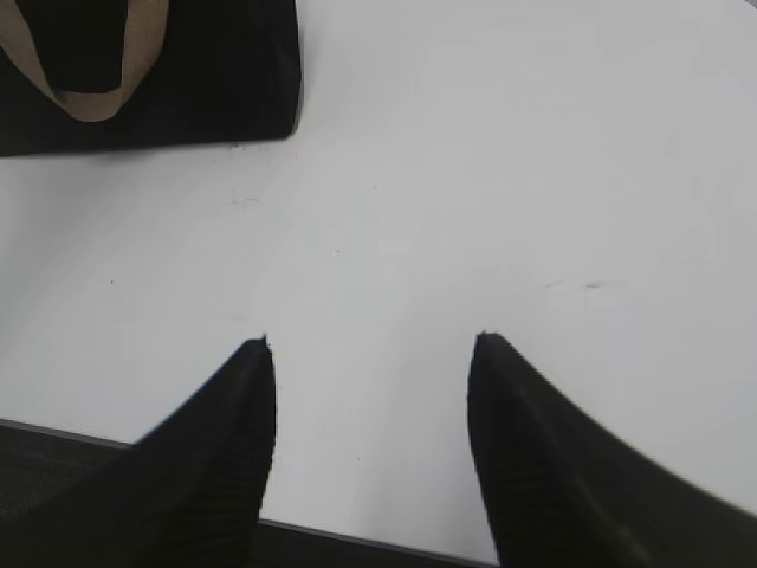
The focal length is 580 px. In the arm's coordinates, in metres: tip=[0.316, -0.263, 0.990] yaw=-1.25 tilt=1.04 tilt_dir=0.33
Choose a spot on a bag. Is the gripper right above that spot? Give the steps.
Bag: at (17, 44)
Going straight down, the gripper lands at: (372, 556)
Offset right in the picture ≈ -0.233 m
Offset up in the picture ≈ 0.295 m
Picture right, in the arm's axes = (cos(yaw), sin(yaw)) = (cos(-1.25), sin(-1.25)) = (0.315, -0.949)
Picture up, in the arm's axes = (-sin(yaw), cos(yaw)) = (0.949, 0.315)
Move = offset right · picture right + offset up · picture up = -0.233 · (0.315, -0.949) + 0.295 · (0.949, 0.315) = (0.207, 0.314) m
Target = tip + move = (0.316, -0.263) + (0.207, 0.314) = (0.523, 0.051) m
Length of the move = √(0.207² + 0.314²) = 0.376 m
Lined up (within 0.02 m)? 0.376 ≥ 0.02, so no
